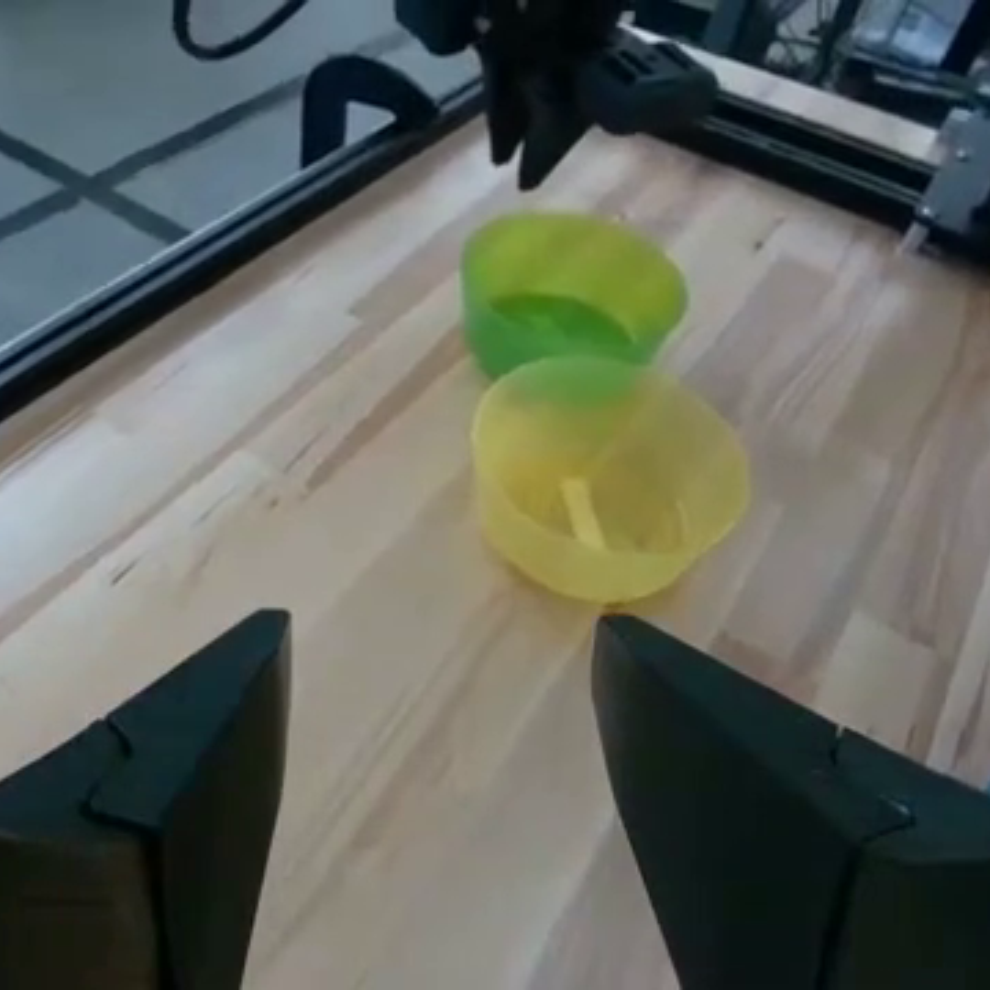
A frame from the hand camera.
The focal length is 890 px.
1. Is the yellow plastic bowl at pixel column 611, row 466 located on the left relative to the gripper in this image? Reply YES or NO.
NO.
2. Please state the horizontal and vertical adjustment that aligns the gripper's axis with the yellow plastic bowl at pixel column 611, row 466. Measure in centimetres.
right 10.1, down 7.3
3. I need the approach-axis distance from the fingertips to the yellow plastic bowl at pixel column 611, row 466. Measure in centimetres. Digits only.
31.0
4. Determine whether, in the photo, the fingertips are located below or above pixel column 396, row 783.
Above.
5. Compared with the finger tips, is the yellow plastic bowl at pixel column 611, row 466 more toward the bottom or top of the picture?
Top.
